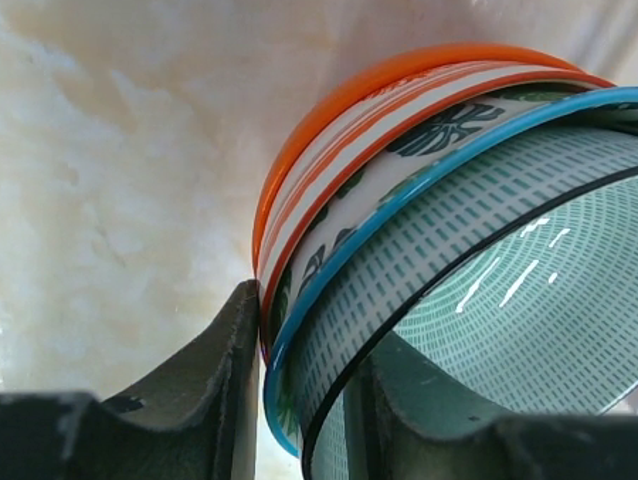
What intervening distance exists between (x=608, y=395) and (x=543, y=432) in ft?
0.491

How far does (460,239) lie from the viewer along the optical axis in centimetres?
8.8

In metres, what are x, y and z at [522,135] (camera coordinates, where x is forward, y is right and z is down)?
(0.098, 0.036, -0.018)

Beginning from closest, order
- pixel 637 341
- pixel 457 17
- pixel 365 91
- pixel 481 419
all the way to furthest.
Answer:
pixel 481 419
pixel 365 91
pixel 637 341
pixel 457 17

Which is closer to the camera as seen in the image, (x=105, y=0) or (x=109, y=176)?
(x=105, y=0)

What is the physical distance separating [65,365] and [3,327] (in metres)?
0.032

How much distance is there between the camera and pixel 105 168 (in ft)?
0.626

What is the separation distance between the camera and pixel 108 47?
0.168 m

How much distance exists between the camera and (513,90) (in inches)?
4.10

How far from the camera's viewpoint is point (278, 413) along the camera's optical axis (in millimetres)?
119

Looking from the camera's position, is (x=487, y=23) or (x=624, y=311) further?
(x=487, y=23)

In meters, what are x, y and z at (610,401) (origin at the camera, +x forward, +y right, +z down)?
(0.162, 0.084, 0.046)

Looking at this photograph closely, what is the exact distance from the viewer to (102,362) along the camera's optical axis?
0.243 metres

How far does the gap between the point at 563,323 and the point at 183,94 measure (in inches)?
5.46

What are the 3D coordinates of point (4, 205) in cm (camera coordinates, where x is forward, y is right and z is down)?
(19.4, -11.3, -1.3)

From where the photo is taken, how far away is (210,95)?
0.594 ft

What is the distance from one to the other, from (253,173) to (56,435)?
0.554 ft

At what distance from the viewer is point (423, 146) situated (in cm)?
9.9

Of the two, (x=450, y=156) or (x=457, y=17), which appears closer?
(x=450, y=156)

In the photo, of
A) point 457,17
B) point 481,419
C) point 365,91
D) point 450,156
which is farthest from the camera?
point 457,17

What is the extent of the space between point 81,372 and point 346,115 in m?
0.185

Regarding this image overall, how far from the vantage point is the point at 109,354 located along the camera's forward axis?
241 millimetres
